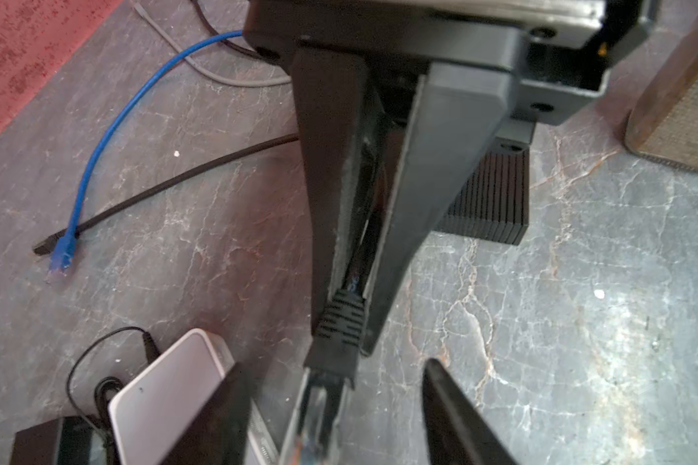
Q1. distance left right from fingers to the plug at pixel (314, 418)?
A1. 0.2 inches left.

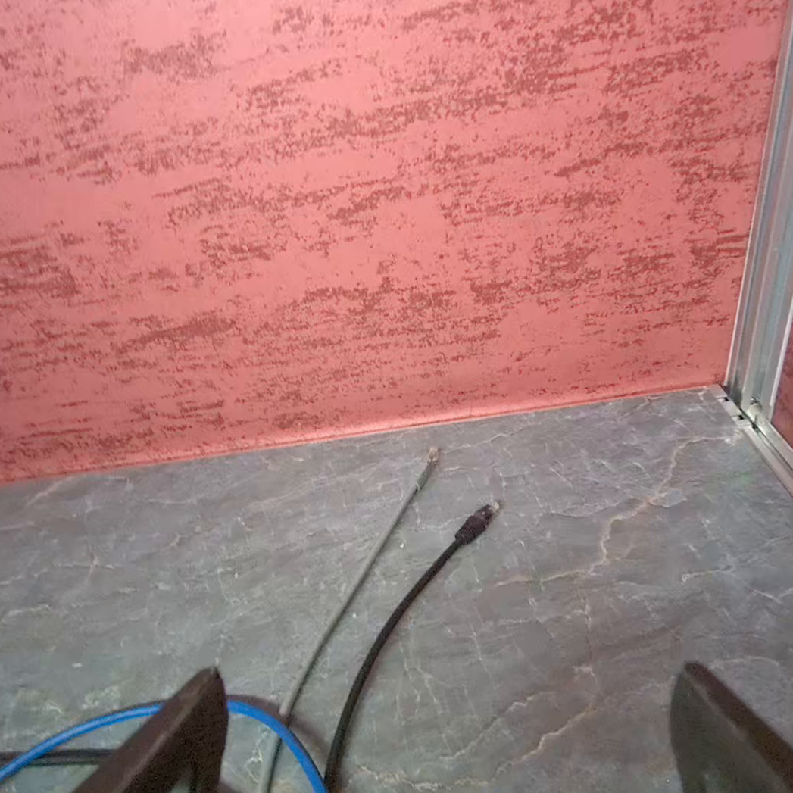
Q2. distance left right from fingers to the black plug at pixel (479, 520)?
A2. 1.2 inches right.

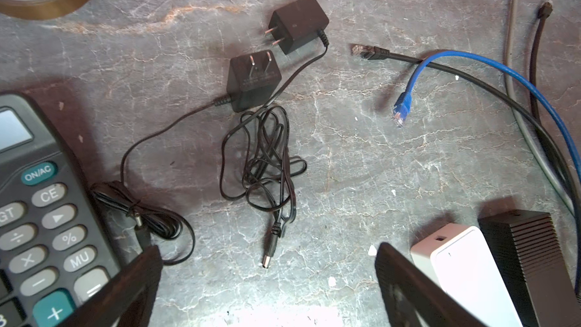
Q3. distance left right from fingers to the black plug at pixel (368, 51)?
A3. 4.6 inches right.

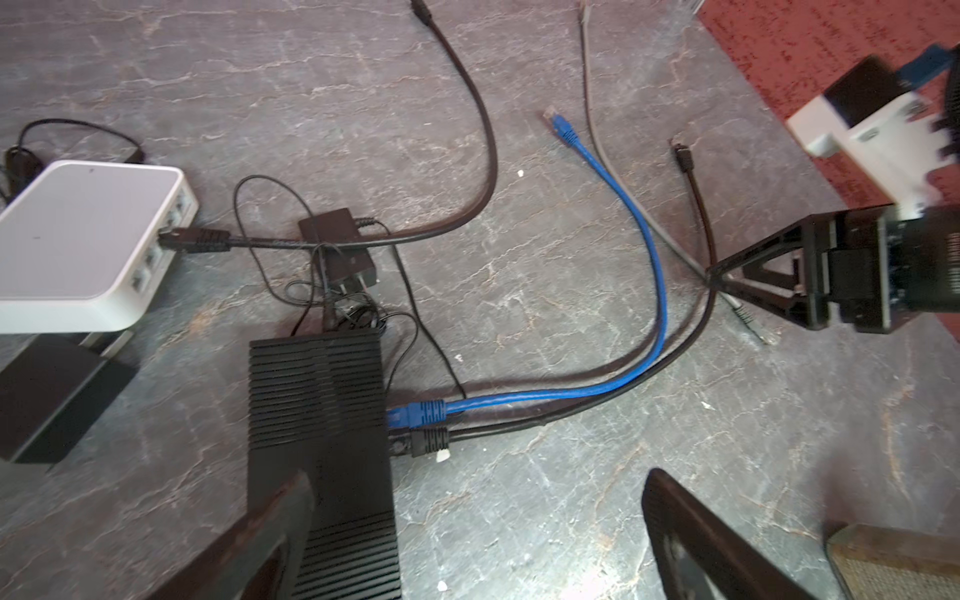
Q4. distance left right from fingers to the small black plug at pixel (683, 155)?
A4. 9.6 inches right.

